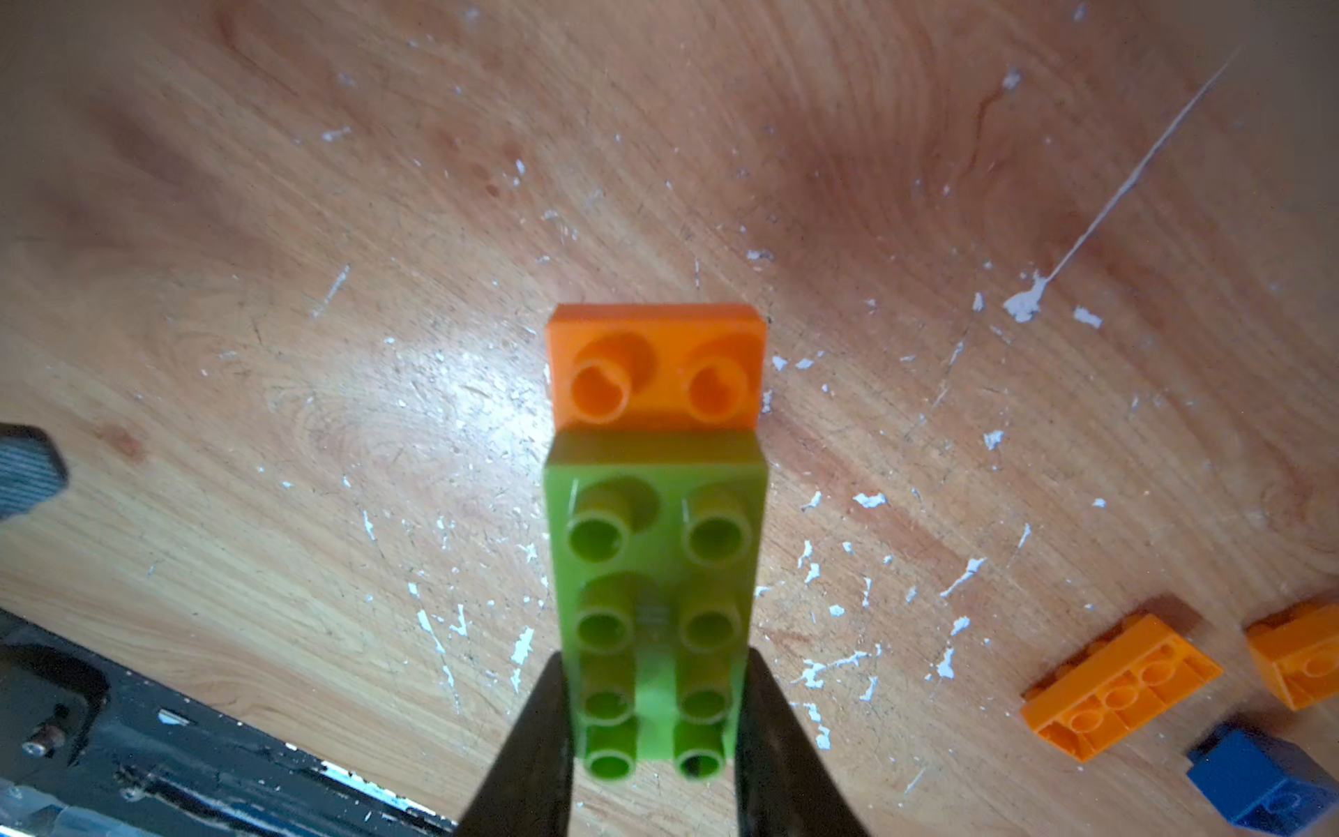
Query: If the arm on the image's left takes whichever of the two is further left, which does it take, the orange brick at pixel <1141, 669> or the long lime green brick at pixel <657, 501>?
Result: the long lime green brick
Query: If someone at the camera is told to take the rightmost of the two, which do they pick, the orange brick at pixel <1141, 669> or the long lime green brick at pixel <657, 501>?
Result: the orange brick
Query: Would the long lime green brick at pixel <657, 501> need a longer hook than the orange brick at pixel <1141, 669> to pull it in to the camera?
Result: no
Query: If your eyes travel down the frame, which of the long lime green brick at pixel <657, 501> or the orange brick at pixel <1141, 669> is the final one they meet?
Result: the orange brick
